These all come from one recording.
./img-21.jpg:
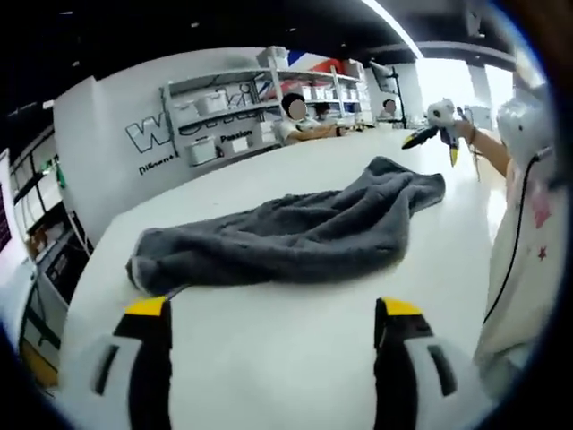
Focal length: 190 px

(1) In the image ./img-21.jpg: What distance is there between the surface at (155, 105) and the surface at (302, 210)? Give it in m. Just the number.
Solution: 2.86
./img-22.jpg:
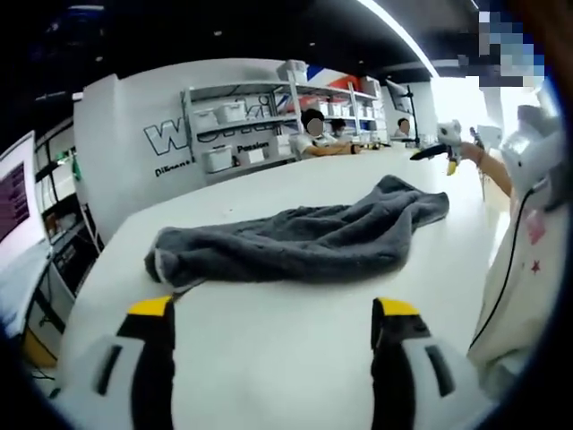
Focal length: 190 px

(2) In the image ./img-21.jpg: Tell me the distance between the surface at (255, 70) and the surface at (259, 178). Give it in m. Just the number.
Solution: 2.41
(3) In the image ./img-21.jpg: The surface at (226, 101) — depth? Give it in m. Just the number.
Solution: 2.60
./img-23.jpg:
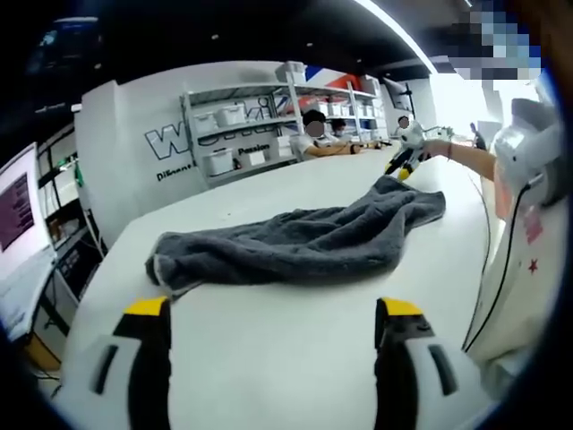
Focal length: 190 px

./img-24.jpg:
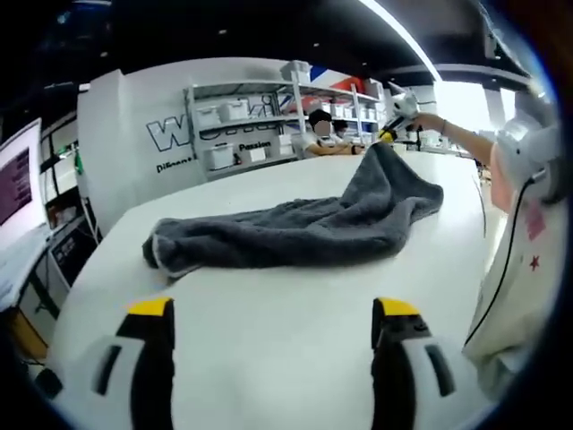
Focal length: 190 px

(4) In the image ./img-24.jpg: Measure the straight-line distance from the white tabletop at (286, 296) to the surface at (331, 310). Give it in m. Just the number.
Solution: 0.05
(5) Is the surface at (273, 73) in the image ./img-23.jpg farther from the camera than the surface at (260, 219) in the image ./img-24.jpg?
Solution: yes
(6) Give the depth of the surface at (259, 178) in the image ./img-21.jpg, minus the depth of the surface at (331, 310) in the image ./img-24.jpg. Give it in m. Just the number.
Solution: 0.48
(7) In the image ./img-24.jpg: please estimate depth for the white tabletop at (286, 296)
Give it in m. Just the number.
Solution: 0.19
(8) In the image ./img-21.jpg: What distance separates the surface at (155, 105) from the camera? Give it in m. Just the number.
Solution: 1.89
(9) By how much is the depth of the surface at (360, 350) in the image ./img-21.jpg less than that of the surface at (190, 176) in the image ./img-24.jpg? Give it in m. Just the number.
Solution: 2.12
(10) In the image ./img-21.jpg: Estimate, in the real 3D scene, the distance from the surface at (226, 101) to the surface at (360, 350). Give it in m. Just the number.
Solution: 3.31
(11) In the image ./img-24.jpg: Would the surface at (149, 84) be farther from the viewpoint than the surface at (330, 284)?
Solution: yes
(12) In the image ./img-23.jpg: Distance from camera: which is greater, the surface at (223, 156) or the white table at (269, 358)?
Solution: surface at (223, 156)
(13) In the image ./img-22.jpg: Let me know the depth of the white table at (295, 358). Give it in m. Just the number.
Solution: 0.13
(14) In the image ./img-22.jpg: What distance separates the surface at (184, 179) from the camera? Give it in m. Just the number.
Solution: 2.18
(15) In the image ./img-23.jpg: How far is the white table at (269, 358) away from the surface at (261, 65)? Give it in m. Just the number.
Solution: 3.92
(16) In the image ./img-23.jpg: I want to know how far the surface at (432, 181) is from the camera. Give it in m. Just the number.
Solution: 0.48
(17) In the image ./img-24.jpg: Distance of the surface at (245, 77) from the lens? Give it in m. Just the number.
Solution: 2.54
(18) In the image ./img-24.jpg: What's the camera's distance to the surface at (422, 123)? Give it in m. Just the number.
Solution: 0.40
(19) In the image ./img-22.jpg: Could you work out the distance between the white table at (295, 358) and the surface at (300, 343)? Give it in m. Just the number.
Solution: 0.02
